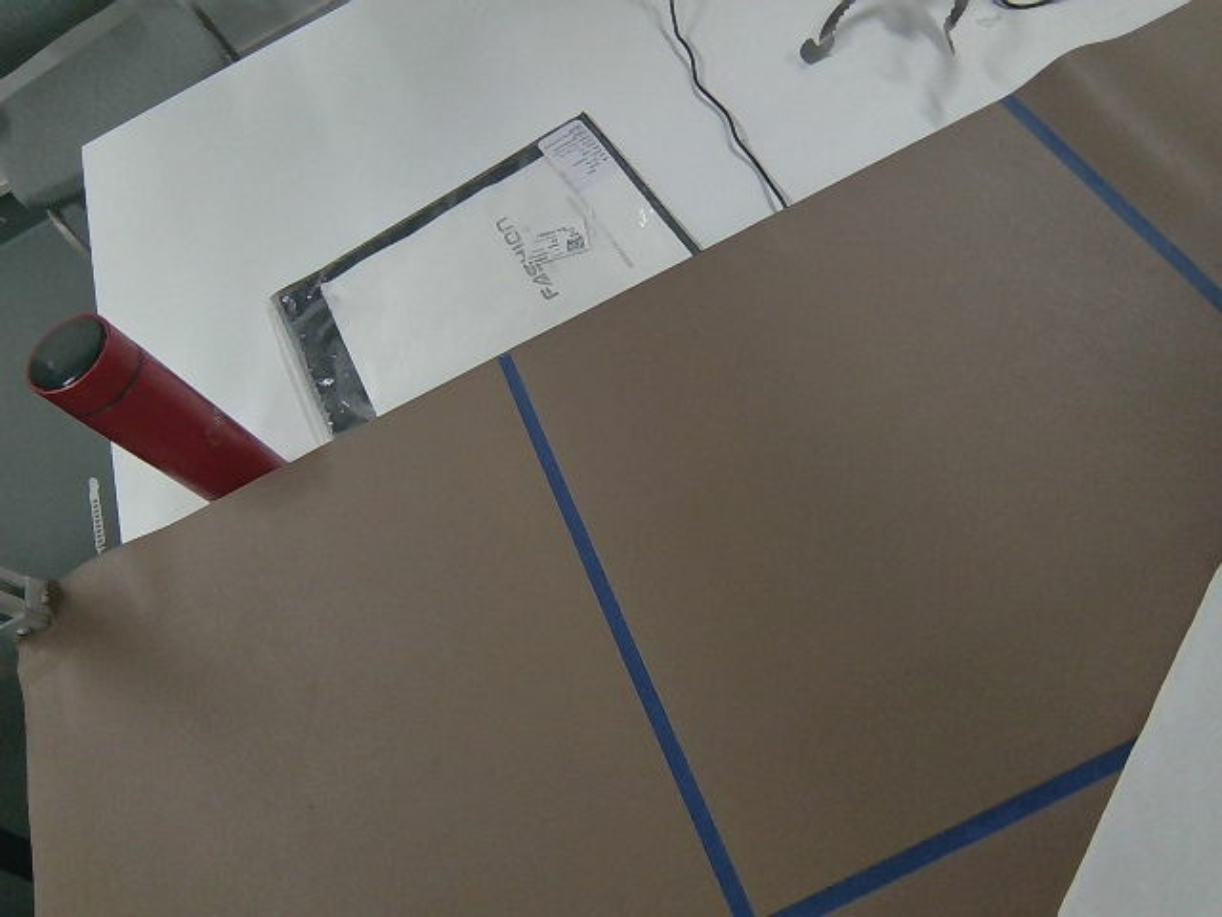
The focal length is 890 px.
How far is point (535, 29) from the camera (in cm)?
96.2
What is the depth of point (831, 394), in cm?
55.7
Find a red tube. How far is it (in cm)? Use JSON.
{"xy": [153, 413], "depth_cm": 59.7}
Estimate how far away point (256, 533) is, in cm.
62.1
